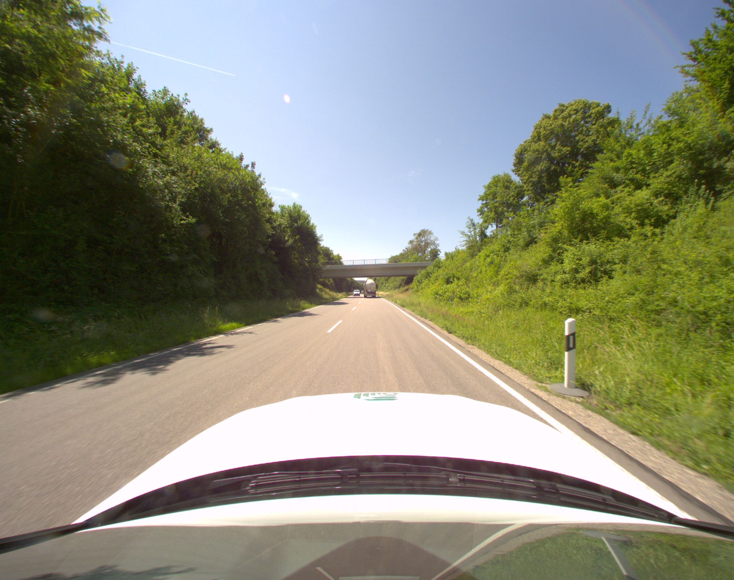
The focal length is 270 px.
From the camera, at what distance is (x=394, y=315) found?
1642 cm

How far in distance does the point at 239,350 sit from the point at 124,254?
8883 millimetres

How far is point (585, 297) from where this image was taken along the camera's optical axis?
9.97 m

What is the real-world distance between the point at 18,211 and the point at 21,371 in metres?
6.51

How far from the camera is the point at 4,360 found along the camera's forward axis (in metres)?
5.37

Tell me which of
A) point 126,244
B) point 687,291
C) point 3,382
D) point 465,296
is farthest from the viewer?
point 465,296

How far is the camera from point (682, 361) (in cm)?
518

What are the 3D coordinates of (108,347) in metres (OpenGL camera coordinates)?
(-6.97, -1.54, -7.27)

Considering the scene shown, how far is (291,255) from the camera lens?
33090 mm

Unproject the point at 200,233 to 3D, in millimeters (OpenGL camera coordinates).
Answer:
(-11712, 3680, -18697)

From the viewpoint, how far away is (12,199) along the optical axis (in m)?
8.10

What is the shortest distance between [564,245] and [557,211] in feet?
6.10

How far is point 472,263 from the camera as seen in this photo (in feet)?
111

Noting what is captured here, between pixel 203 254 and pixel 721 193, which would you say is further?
pixel 203 254

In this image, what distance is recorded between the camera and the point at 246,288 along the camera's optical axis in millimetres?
21248

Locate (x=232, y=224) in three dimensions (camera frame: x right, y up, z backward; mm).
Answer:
(-8381, 3811, -16519)

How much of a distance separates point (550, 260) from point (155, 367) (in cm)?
1603

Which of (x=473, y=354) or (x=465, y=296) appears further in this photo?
(x=465, y=296)

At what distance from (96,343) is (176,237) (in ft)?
32.3

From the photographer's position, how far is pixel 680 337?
614cm

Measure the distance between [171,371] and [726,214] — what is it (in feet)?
56.5

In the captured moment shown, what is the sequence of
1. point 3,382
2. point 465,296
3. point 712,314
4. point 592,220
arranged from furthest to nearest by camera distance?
point 465,296
point 592,220
point 712,314
point 3,382

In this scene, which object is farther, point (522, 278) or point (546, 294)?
point (522, 278)
